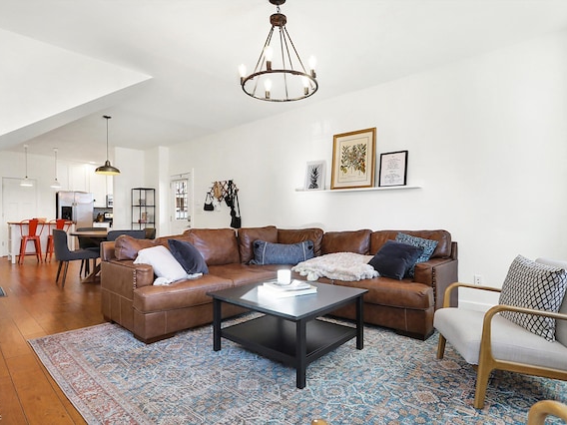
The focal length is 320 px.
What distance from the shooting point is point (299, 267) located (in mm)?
3665

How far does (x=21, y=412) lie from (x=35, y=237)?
22.9 feet

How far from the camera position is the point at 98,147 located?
7.61 meters

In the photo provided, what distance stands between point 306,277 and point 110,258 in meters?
2.06

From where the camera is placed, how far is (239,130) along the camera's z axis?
607 centimetres

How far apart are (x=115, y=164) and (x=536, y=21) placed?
8.08 meters

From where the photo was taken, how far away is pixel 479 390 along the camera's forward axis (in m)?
1.74

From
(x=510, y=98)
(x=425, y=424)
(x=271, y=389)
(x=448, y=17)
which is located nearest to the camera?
(x=425, y=424)

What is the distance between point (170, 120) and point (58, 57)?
239 cm

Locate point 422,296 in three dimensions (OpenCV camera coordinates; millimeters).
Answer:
(1196, 723, 2714)

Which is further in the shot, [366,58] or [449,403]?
[366,58]

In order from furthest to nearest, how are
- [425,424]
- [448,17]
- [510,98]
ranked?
[510,98] > [448,17] > [425,424]

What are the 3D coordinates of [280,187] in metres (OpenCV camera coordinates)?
(-0.06, -0.43, 5.34)

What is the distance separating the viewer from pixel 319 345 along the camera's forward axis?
2234 mm

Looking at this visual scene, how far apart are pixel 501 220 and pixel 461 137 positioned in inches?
39.3

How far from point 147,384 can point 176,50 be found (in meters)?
3.02

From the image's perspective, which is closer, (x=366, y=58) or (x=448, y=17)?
(x=448, y=17)

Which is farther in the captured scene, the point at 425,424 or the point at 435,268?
the point at 435,268

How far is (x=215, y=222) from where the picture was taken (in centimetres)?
659

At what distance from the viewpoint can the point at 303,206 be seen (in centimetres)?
503

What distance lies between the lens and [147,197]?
8.03 m

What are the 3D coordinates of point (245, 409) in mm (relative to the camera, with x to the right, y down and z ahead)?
(-212, 1093, 1773)

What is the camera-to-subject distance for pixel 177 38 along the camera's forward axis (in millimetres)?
3051
